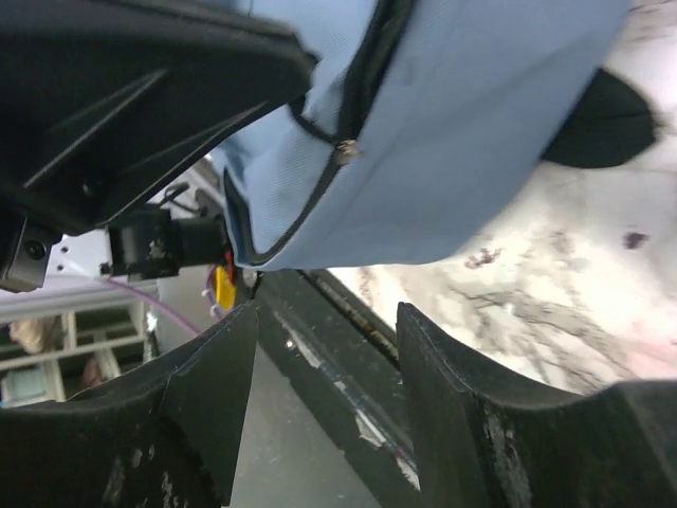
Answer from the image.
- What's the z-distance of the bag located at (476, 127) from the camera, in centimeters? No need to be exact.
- 17 cm
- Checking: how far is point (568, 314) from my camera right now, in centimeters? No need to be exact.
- 22 cm
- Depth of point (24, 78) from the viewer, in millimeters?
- 94 mm
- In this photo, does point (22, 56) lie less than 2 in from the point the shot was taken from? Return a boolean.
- False
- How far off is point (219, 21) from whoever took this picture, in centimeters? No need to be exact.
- 10 cm
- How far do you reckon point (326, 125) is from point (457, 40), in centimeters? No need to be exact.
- 5 cm
